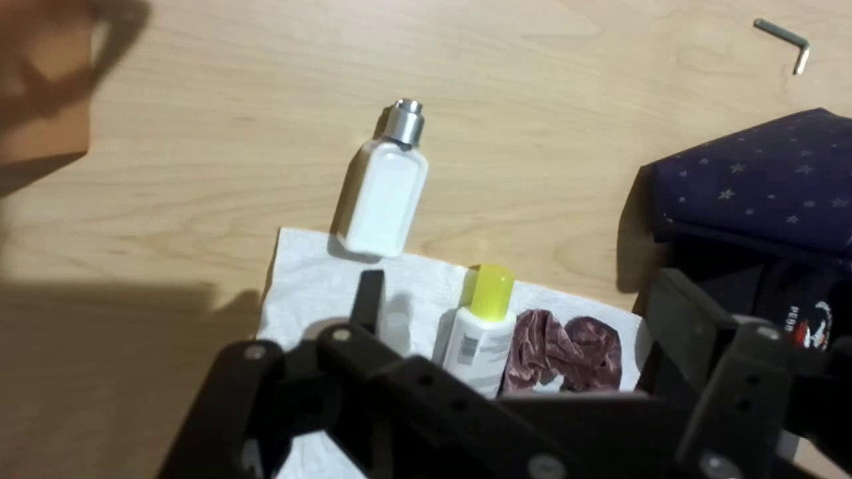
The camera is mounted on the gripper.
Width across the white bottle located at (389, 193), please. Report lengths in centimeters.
About 4.1 cm.
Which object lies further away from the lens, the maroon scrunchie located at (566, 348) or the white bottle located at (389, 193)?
The maroon scrunchie.
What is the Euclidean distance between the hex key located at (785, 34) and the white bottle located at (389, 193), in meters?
About 0.306 m.
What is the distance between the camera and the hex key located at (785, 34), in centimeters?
About 33.8 cm.
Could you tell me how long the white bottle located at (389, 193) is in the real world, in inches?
About 3.2 in.
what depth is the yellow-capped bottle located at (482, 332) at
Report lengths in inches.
About 11.2 in.
